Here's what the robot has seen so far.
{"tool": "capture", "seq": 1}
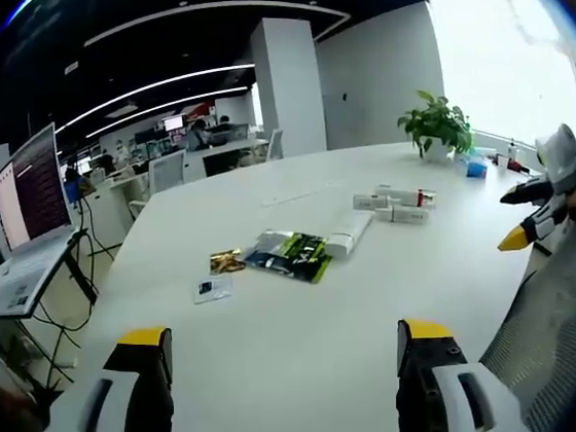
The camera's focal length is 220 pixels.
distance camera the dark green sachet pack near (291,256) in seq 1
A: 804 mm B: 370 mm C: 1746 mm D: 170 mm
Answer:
B
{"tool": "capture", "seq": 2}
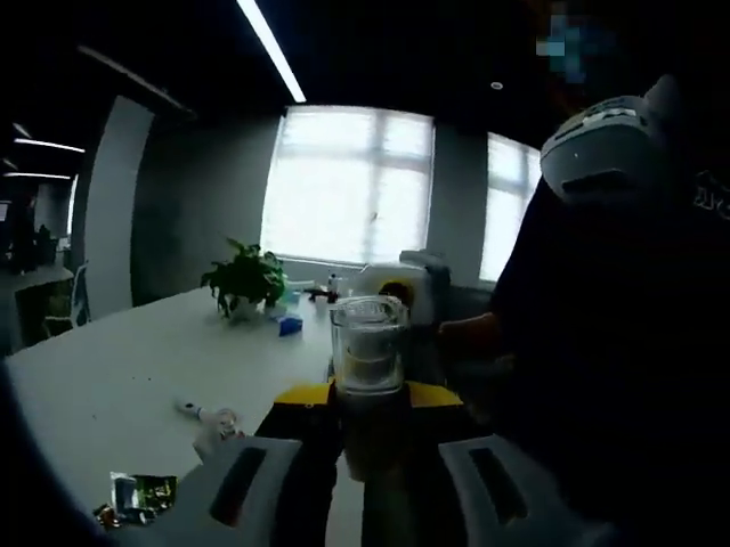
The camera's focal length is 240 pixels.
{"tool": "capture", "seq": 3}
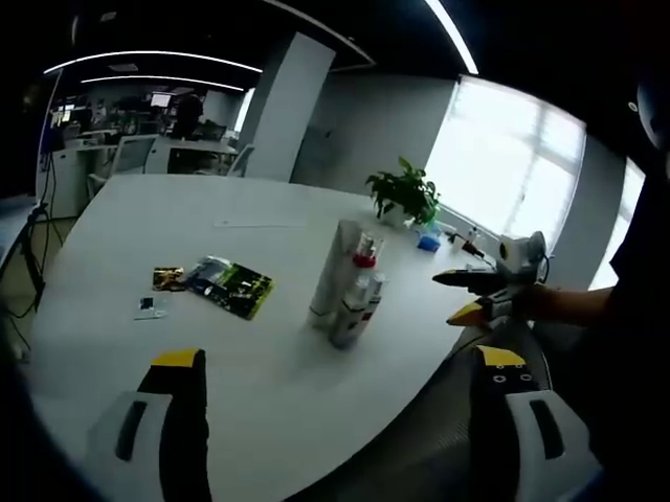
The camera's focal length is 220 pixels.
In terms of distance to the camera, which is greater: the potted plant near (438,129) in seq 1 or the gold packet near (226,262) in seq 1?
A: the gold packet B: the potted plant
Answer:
B
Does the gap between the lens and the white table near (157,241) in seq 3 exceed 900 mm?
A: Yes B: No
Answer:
B
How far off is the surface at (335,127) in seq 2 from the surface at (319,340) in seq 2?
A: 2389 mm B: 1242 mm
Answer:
A
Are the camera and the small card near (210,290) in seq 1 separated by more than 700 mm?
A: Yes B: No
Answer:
B
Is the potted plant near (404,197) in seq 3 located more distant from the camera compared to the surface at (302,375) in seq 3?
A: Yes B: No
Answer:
A
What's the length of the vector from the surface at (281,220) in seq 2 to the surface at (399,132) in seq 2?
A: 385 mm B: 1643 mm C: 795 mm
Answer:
B
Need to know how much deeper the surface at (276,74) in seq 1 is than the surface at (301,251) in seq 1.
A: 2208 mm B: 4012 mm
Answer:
A
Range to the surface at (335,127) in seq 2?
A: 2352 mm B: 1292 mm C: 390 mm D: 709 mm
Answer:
A
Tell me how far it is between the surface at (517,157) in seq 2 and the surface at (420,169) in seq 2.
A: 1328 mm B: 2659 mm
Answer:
A
